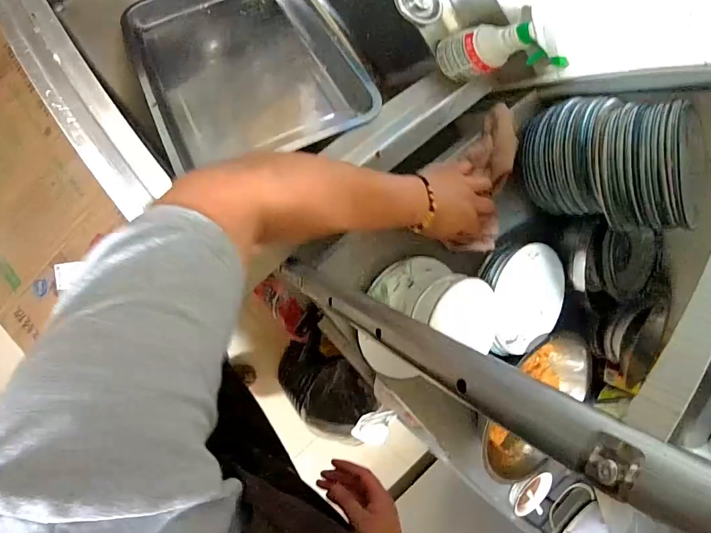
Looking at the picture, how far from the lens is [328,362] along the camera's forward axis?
3.627 feet

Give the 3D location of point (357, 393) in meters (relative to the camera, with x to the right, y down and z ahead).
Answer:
(0.003, 0.331, 1.041)

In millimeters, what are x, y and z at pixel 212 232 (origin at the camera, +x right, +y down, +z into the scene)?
(-82, -19, 225)

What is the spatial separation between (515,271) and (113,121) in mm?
548

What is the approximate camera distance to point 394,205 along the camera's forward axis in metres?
0.381

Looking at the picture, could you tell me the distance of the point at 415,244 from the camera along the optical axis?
55.2 cm

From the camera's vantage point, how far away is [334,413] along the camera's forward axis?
1055 mm

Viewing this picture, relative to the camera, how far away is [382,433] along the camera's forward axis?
100.9 cm

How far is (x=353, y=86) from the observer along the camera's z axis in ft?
1.828

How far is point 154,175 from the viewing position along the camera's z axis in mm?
426

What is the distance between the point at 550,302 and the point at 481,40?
1.266 feet

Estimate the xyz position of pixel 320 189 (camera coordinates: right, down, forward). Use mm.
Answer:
(-27, -58, 305)

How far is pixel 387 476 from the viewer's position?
5.665ft

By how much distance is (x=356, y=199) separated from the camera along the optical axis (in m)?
0.338
